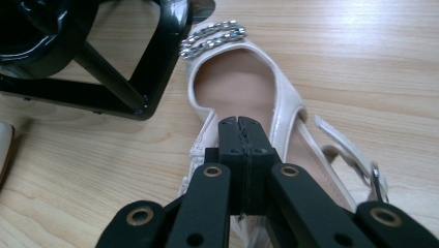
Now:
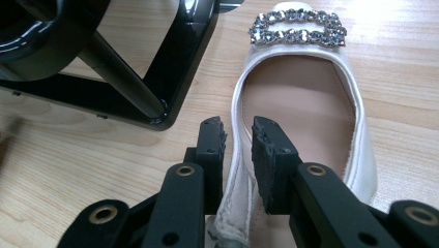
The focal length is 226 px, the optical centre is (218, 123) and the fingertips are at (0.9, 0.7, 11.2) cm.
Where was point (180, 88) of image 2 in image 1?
[158, 85]
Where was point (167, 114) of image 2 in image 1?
[147, 106]
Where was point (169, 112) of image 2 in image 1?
[149, 104]
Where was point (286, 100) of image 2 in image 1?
[228, 89]
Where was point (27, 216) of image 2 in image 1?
[37, 194]
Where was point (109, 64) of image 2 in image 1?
[97, 65]
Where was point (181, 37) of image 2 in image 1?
[160, 46]
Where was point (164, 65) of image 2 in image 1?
[145, 68]
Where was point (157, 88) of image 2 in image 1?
[140, 86]
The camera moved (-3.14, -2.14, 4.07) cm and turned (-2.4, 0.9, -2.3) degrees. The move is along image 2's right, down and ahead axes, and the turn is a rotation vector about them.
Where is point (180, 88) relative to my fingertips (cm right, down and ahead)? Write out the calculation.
Match in image 1: (158, 85)
Lens distortion: small
Corrected for the turn = (158, 85) rotated by (2.4, -0.9, 2.3) degrees = (155, 73)
Parallax in x = 155 - 180 = -25 px
Pixels from centre = 155 - 218 = -63 px
Depth = (focal length * move right - pixels from centre * move ahead) / parallax = (226 * (-3.14) - (-63) * 4.07) / (-25) = (-709.64 - (-256.41)) / (-25) = -453.23 / (-25) = 18.1 cm
Right of the camera = (x - centre x) * depth / focal length = (180 - 218) * 18.1 / 226 = -3.0 cm
Down from the camera = (y - centre y) * depth / focal length = (88 - 123) * 18.1 / 226 = -2.8 cm
From the fingertips = (right, down, depth) - fingertips = (-3.0, -2.8, 18.1) - (0.9, 0.7, 11.2) = (-3.9, -3.5, 6.9) cm
Would closing now pinch that exact spot? no
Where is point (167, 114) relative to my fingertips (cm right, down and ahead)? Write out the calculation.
Match in image 1: (147, 106)
Lens distortion: small
Corrected for the turn = (147, 106) rotated by (2.4, -0.9, 2.3) degrees = (144, 93)
Parallax in x = 144 - 167 = -23 px
Pixels from centre = 144 - 218 = -74 px
Depth = (focal length * move right - pixels from centre * move ahead) / parallax = (226 * (-3.14) - (-74) * 4.07) / (-23) = (-709.64 - (-301.18)) / (-23) = -408.46 / (-23) = 17.8 cm
Right of the camera = (x - centre x) * depth / focal length = (167 - 218) * 17.8 / 226 = -4.0 cm
Down from the camera = (y - centre y) * depth / focal length = (114 - 123) * 17.8 / 226 = -0.7 cm
From the fingertips = (right, down, depth) - fingertips = (-4.0, -0.7, 17.8) - (0.9, 0.7, 11.2) = (-4.9, -1.4, 6.6) cm
Would closing now pinch that exact spot? no
